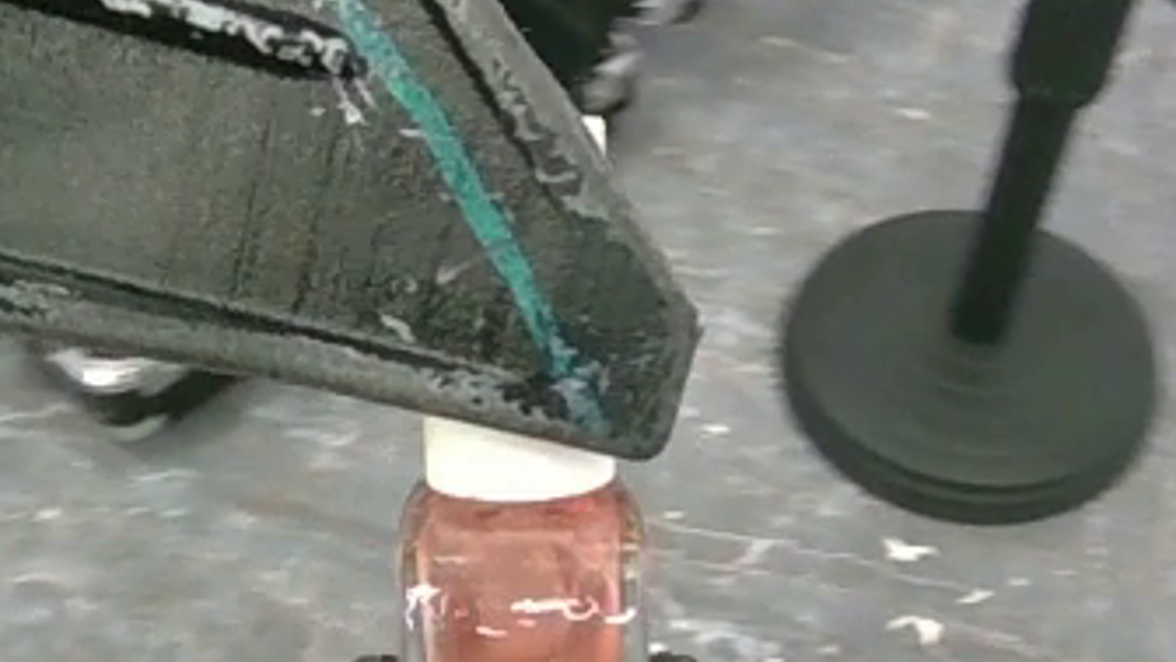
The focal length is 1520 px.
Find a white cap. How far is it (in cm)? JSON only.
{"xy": [481, 467], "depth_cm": 12.3}
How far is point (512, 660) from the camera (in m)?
0.119
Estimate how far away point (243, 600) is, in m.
0.412
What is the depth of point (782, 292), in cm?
47.0
